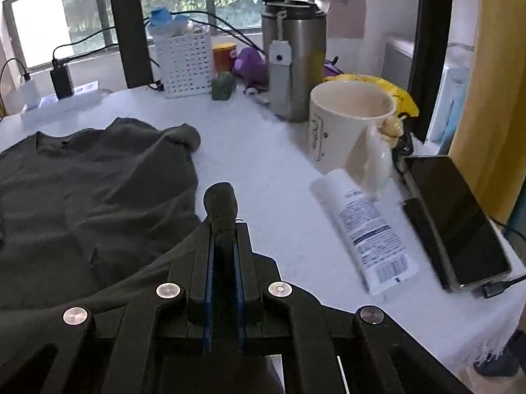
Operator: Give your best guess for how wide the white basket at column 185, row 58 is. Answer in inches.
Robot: Approximately 3.8 inches.
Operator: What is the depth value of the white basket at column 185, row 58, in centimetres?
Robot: Approximately 50.1 centimetres.
